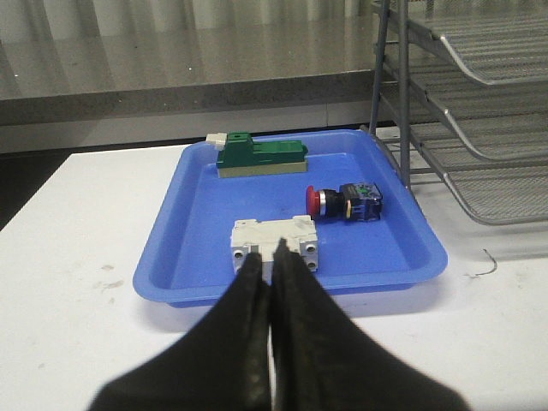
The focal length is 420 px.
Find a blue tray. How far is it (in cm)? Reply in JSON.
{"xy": [392, 253], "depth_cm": 39.4}
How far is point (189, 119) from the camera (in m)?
0.67
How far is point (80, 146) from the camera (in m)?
0.68
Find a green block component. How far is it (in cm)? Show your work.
Position in the image: (248, 157)
Edge pixels: (219, 155), (307, 150)
Size in the image = √((307 - 219)² + (155 - 150)²) = 88 px
Actual size ≈ 11.5 cm
Distance = focal length · actual size / size in the image = 420 · 11.5 / 88 = 54.9 cm
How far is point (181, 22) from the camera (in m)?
1.16
